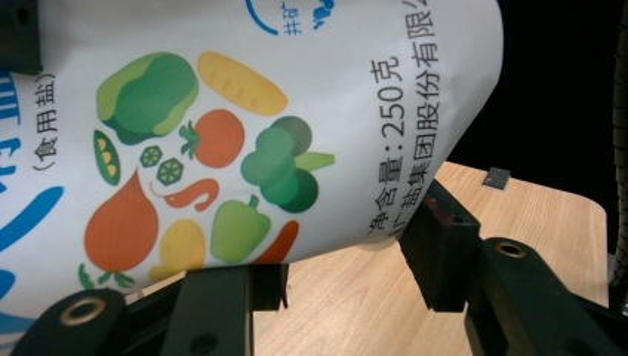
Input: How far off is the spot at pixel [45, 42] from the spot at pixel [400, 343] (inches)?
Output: Around 8 in
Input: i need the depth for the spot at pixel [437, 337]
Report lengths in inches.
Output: Around 8 in
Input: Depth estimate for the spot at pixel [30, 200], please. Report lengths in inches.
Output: Around 2 in
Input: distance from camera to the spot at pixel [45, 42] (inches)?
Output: Around 2 in
